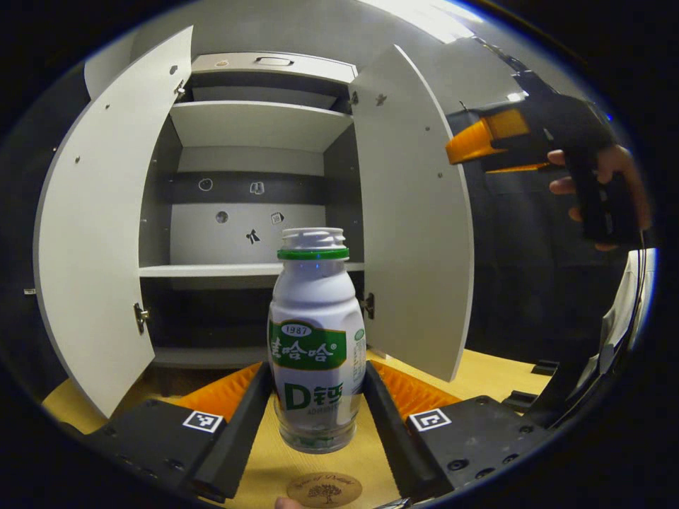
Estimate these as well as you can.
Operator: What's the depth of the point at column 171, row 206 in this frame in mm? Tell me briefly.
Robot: The point at column 171, row 206 sits 527 millimetres from the camera.
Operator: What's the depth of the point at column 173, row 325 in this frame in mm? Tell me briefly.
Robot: The point at column 173, row 325 sits 460 millimetres from the camera.
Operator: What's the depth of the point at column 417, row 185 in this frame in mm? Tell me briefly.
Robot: The point at column 417, row 185 sits 335 millimetres from the camera.
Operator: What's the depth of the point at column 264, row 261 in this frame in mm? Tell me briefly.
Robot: The point at column 264, row 261 sits 661 millimetres from the camera.
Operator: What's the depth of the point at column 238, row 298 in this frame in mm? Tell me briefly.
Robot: The point at column 238, row 298 sits 586 millimetres from the camera.
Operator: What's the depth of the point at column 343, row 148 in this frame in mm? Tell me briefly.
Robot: The point at column 343, row 148 sits 599 millimetres from the camera.
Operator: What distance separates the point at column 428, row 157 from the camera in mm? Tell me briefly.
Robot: From the lens, the point at column 428, row 157 is about 304 millimetres away.
